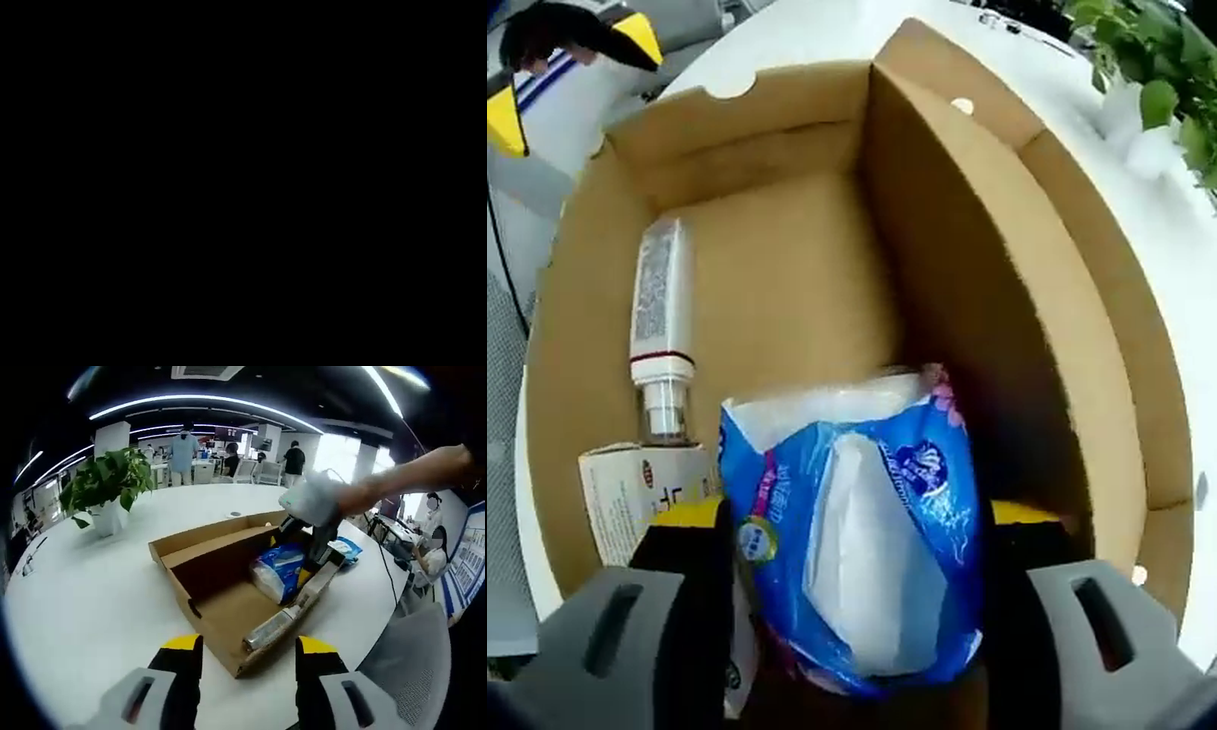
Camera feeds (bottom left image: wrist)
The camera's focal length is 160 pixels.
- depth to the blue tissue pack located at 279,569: 287 mm
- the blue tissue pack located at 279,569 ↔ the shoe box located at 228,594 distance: 103 mm
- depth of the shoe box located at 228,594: 287 mm
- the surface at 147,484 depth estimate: 424 mm
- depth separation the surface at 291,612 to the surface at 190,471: 2023 mm
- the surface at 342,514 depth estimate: 204 mm
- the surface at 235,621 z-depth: 244 mm
